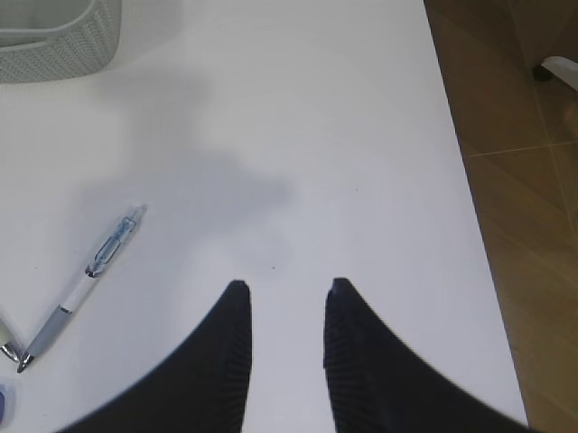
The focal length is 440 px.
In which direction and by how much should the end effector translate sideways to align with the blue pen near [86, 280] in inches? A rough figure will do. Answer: 6 inches left.
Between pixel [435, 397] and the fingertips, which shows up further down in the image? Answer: Pixel [435, 397].
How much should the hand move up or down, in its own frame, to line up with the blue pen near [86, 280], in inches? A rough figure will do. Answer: 5 inches down.
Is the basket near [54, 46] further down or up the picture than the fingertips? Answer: Up.
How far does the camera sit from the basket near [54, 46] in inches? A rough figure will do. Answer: Around 13 inches.
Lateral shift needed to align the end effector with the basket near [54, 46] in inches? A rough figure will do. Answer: 6 inches left.
